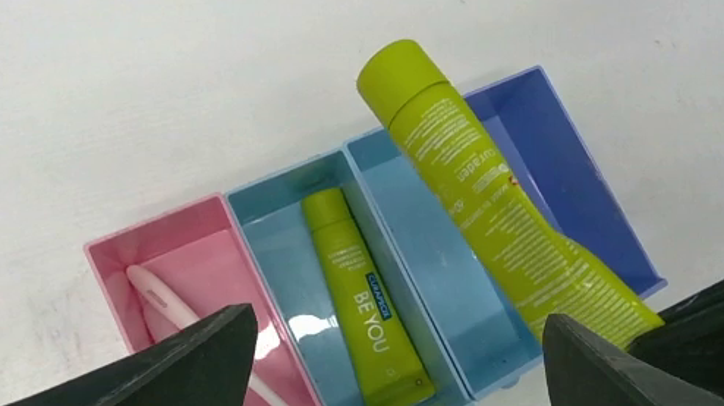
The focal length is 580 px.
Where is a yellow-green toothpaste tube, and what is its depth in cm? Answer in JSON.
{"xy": [394, 381], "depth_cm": 36.9}
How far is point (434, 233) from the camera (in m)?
0.408
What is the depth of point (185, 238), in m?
0.351
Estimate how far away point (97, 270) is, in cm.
28.8
